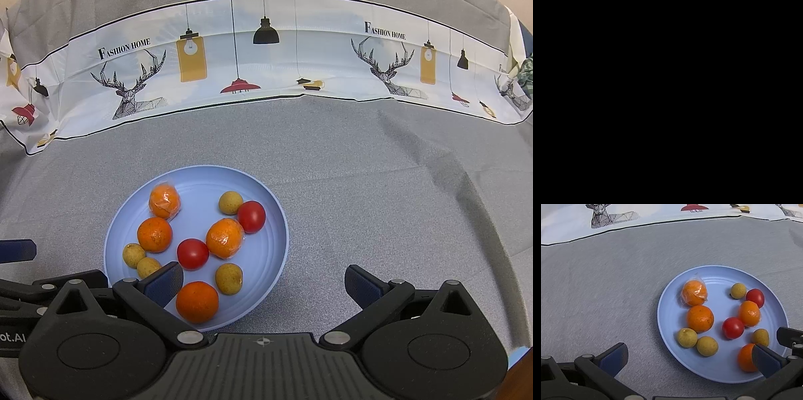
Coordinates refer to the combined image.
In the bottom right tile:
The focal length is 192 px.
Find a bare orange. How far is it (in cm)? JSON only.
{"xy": [700, 318], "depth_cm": 25.3}
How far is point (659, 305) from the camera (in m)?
0.26
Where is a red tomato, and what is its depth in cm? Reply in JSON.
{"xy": [732, 328], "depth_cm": 25.7}
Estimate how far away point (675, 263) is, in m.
0.35
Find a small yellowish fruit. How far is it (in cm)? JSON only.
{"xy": [738, 290], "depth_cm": 30.6}
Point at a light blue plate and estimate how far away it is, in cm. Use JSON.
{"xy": [670, 291], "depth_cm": 28.7}
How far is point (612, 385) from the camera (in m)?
0.07
